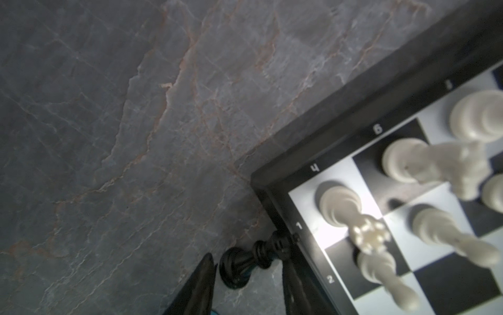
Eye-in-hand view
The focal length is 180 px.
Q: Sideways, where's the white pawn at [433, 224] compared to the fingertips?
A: Right 0.081 meters.
